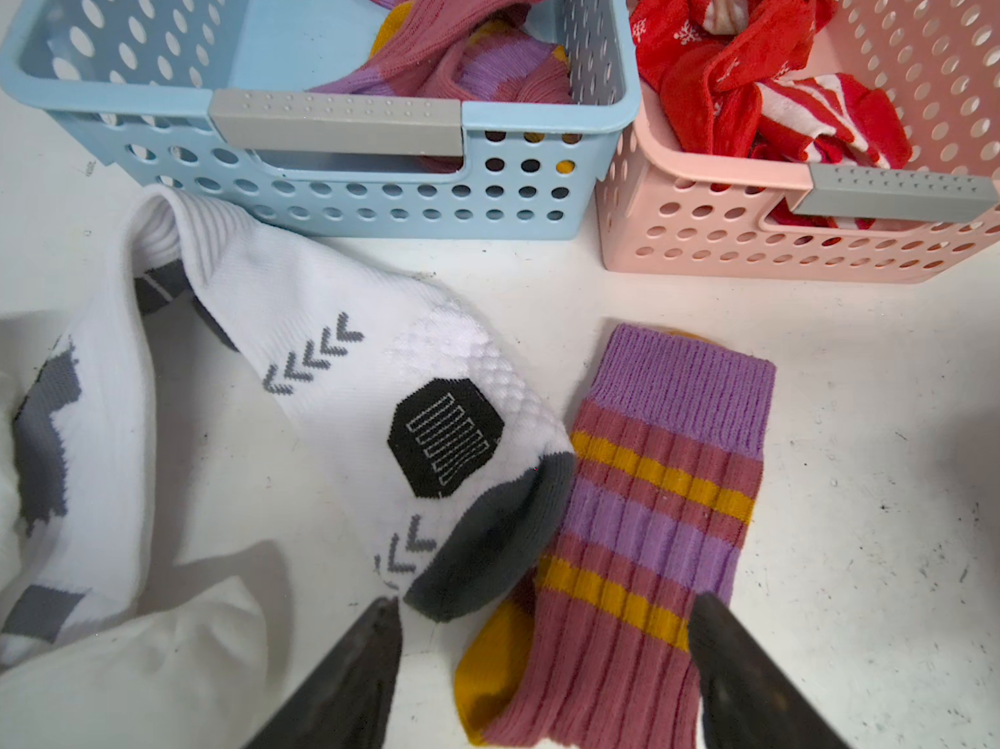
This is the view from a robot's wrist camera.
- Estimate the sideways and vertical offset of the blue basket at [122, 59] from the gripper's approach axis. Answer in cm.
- Left by 16.9 centimetres, up by 11.3 centimetres.
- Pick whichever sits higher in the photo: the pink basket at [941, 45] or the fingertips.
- The pink basket at [941, 45].
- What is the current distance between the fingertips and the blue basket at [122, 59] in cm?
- 25.1 centimetres.
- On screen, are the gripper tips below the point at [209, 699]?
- No.
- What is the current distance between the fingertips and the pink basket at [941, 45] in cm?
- 36.0 centimetres.
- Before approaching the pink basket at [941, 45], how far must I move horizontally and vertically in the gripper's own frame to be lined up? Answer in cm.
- Right by 23.4 centimetres, up by 13.0 centimetres.
